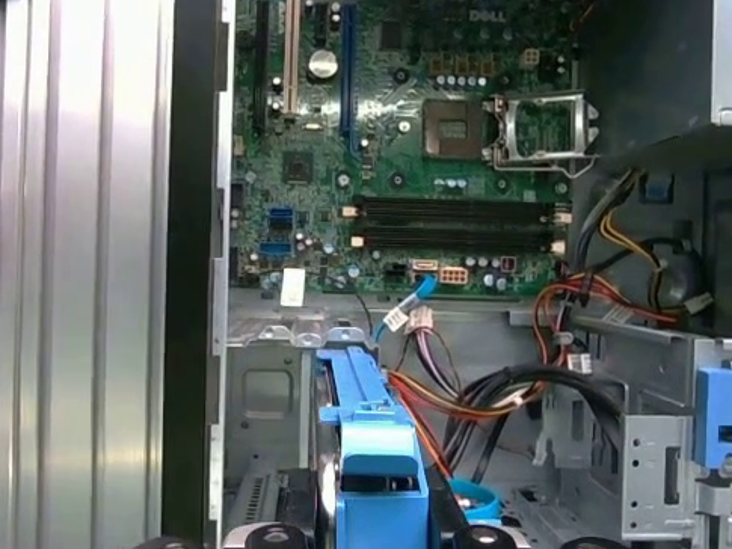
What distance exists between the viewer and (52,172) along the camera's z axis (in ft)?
1.38

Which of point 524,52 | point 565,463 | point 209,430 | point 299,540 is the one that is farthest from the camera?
point 524,52

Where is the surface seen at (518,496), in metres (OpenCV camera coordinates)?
(0.111, 0.163, 0.444)

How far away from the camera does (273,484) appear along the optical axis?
407 millimetres

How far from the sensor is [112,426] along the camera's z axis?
1.404ft

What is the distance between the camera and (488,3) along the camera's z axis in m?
0.43

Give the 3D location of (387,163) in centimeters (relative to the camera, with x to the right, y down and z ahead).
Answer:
(1.5, -7.9, 42.3)

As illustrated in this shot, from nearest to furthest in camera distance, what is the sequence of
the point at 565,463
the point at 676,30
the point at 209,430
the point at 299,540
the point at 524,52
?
the point at 299,540 → the point at 209,430 → the point at 676,30 → the point at 565,463 → the point at 524,52

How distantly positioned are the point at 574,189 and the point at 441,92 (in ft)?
0.40

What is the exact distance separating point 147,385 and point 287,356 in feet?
0.35

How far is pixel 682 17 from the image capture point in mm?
318

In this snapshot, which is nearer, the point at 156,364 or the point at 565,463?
the point at 565,463

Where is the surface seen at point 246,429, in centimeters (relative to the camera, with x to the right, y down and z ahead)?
(-8.7, 11.3, 43.2)

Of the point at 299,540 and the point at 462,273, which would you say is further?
the point at 462,273

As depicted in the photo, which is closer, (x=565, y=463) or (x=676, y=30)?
(x=676, y=30)

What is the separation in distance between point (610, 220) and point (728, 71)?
0.532 ft

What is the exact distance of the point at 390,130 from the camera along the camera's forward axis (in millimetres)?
423

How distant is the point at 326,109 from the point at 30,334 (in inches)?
10.62

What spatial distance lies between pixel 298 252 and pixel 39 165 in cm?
20.0

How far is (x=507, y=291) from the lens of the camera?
434mm

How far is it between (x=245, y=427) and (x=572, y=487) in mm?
234

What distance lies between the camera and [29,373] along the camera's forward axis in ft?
1.38

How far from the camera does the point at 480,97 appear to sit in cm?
42.8
